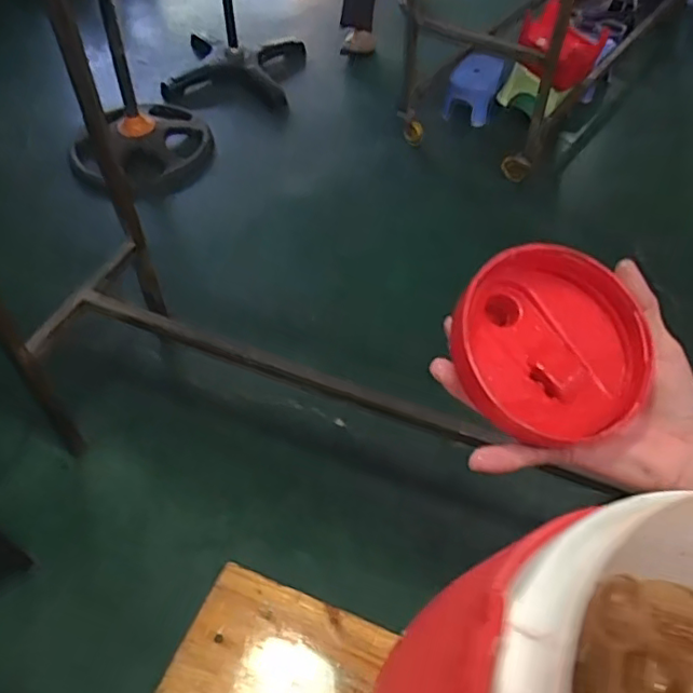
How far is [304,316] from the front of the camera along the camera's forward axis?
181.1cm

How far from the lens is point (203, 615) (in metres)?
0.656

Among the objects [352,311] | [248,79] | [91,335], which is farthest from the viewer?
[248,79]

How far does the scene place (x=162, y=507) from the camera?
1.440 metres

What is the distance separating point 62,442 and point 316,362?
2.145 feet

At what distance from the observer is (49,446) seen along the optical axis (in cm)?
146.9

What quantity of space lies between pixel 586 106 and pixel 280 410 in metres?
1.689

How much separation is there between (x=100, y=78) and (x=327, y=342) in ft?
5.192

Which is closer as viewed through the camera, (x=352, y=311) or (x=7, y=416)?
(x=7, y=416)

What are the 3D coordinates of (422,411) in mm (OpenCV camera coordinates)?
(137, 118, 1155)

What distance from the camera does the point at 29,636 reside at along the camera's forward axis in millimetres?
1235

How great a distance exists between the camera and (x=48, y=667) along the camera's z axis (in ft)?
4.007

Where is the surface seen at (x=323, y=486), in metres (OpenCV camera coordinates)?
(-0.053, 0.318, 1.459)

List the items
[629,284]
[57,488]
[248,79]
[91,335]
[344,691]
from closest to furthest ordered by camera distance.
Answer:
[629,284], [344,691], [57,488], [91,335], [248,79]

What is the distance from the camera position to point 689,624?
18.9cm

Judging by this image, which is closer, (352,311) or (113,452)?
(113,452)

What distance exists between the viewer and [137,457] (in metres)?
1.466

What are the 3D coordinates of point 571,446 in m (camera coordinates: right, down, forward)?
(0.118, 0.052, 0.336)

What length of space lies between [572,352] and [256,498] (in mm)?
1193

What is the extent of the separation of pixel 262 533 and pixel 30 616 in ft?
1.562

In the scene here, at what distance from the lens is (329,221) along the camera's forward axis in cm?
198.0

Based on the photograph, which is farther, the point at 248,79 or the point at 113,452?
the point at 248,79

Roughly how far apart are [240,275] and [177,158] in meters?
0.618
